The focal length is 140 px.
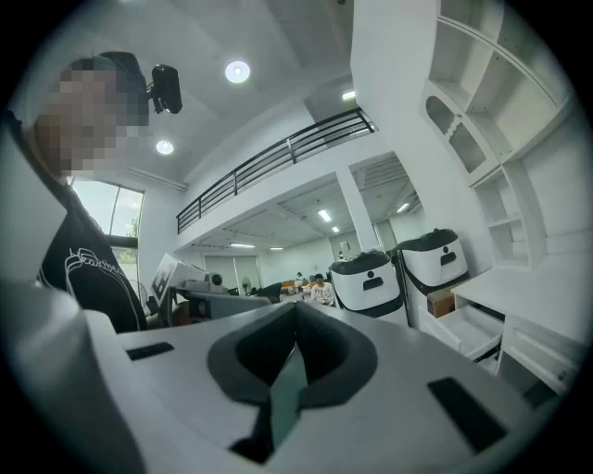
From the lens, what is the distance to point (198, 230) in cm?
325.0

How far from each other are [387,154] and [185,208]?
5.38 meters

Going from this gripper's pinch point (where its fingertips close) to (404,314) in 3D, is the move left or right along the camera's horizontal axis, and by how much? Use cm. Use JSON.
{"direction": "right", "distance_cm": 90.5}

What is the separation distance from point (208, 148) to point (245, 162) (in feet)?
5.84

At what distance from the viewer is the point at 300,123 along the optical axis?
8.904 ft

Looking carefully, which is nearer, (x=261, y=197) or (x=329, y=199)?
(x=261, y=197)

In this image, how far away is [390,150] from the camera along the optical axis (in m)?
1.71

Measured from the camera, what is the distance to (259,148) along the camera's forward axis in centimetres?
301.0

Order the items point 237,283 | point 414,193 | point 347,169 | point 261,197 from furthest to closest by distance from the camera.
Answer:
point 237,283, point 414,193, point 261,197, point 347,169

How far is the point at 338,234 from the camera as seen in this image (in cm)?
586.5

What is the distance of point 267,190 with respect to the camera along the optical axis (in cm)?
248.1

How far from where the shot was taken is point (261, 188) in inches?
99.87

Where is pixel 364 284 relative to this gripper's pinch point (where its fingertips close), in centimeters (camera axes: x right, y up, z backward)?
(53.3, -33.5, -87.3)

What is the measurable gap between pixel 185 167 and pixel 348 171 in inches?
198.85

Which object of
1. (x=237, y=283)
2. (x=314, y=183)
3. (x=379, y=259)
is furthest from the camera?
(x=237, y=283)

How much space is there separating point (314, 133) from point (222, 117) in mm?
2469

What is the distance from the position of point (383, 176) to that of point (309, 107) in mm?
2563

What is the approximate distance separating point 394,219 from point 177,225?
8472 mm

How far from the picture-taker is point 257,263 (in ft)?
20.58

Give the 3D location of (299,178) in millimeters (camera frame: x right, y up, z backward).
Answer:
(59, 940, -2243)

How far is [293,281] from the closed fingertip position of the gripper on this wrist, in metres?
6.11

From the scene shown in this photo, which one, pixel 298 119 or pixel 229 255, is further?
pixel 229 255

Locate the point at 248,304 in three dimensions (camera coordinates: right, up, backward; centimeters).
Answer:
(-5.3, -7.9, -14.4)

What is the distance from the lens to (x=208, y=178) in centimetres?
361.2

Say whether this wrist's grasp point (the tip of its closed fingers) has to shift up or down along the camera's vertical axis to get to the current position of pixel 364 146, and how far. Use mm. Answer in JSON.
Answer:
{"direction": "up", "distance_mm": 1439}

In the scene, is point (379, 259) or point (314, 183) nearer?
point (379, 259)

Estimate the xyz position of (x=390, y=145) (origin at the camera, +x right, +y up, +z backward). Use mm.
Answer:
(1452, 1365, -1699)
